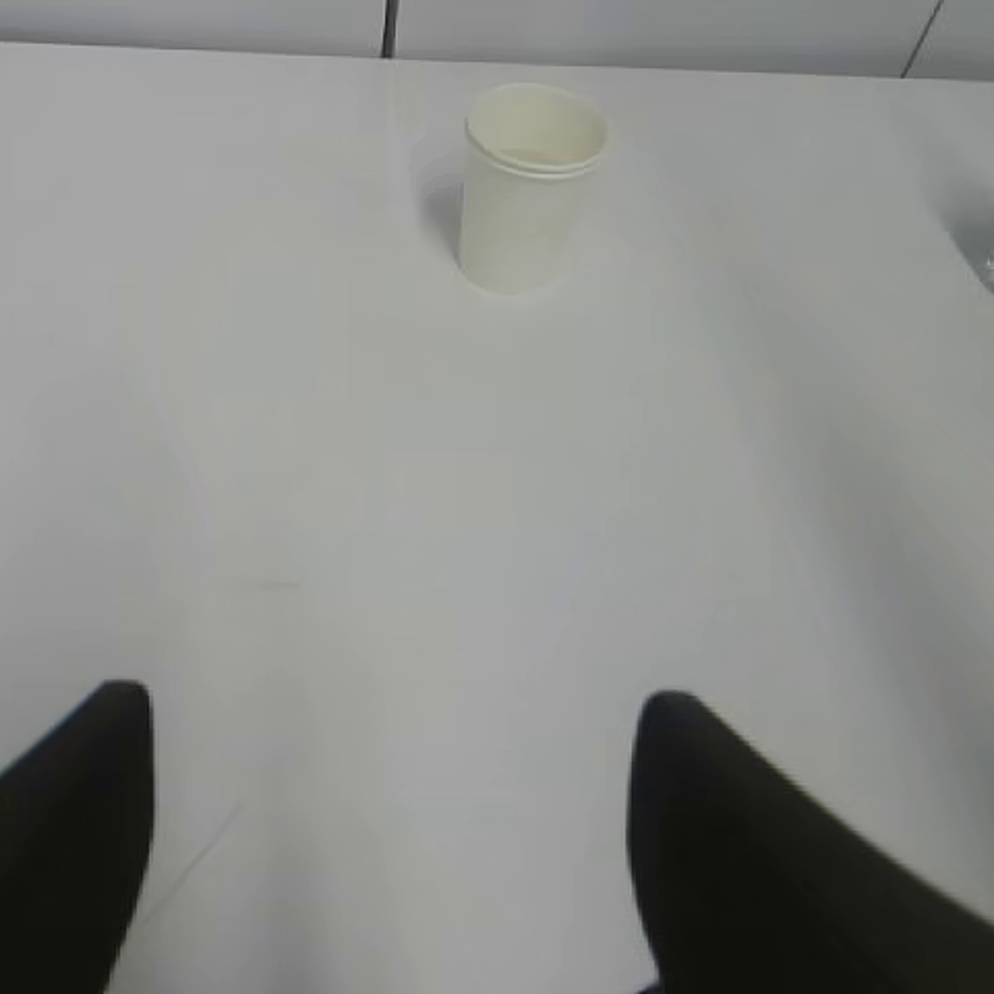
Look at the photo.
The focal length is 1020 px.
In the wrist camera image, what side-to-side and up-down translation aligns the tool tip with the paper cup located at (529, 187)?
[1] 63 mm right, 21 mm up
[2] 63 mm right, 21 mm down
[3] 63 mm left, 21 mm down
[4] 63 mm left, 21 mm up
1
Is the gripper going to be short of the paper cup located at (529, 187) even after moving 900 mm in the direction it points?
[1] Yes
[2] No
2
